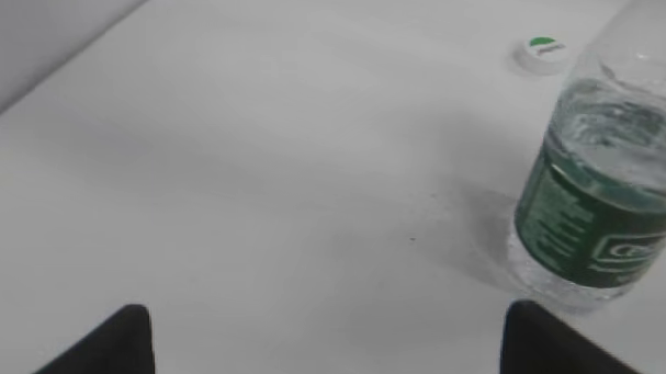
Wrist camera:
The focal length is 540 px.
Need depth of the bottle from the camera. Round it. around 23 centimeters
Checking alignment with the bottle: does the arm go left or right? right
